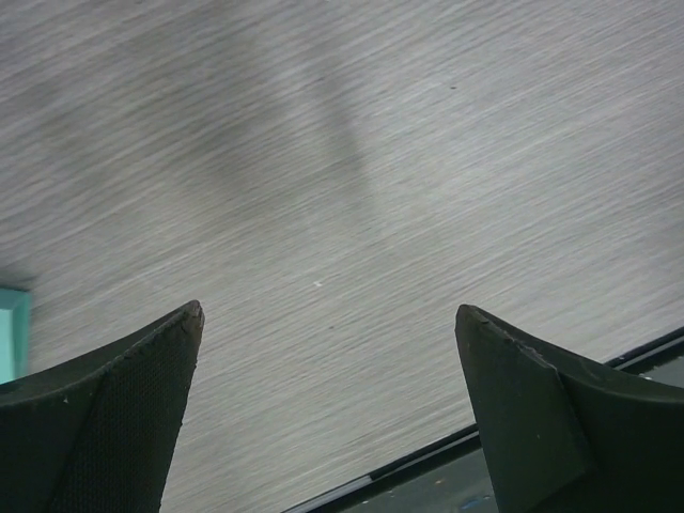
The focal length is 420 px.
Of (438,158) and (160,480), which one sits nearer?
(160,480)

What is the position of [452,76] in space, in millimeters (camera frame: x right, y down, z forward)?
(56, -93, 213)

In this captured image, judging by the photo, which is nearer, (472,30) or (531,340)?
(531,340)

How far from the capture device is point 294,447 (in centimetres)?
30.1

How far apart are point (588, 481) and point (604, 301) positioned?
0.271 m

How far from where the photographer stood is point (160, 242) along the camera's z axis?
21.8 centimetres

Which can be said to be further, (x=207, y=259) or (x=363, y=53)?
(x=207, y=259)

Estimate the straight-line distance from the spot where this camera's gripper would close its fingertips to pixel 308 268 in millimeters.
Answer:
95

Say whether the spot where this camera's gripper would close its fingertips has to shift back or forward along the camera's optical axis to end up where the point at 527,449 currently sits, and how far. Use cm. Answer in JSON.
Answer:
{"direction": "back", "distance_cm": 5.2}

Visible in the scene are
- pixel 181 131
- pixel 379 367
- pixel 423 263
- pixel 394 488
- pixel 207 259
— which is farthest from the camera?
pixel 394 488

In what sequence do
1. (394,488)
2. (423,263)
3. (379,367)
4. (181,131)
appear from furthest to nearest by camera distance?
(394,488), (379,367), (423,263), (181,131)

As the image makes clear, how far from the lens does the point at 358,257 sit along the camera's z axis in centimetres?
24.6

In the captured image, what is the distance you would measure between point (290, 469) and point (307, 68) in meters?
0.272

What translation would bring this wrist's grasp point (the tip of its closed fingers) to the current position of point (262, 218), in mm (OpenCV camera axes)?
(-40, -40, 75)

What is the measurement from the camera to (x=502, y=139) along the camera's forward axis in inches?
9.17

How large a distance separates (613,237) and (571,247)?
0.032 m

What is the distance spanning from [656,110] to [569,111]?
0.194 feet

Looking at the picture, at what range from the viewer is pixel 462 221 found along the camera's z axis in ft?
0.821

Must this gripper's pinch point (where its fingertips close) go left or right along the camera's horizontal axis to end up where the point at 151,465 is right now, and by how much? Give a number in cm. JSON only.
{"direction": "left", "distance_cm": 4.6}

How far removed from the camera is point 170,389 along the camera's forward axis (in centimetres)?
11.9

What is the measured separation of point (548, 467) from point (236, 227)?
179mm

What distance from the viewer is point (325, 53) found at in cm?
19.6

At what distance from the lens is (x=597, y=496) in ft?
0.244

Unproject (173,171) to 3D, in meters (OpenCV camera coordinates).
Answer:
(-0.083, -0.043, 0.205)

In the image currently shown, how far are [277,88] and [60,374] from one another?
0.514 feet

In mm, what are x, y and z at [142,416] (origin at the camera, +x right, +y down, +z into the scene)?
(-49, 38, 102)

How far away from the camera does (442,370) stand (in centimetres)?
29.8
